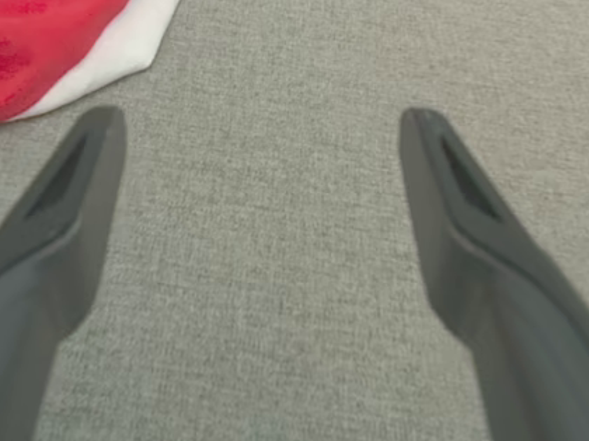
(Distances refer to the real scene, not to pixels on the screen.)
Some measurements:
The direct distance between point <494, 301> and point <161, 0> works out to 20 centimetres.
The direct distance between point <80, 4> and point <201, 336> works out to 11 centimetres.
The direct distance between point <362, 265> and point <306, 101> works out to 6 centimetres.
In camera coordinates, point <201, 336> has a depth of 18 centimetres.
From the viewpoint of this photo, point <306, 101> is 23 centimetres away.
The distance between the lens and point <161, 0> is 24 centimetres.
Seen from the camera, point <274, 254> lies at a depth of 20 centimetres.
